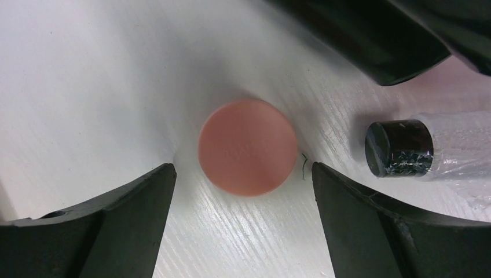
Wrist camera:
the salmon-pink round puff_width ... 54 mm
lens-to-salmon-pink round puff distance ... 136 mm
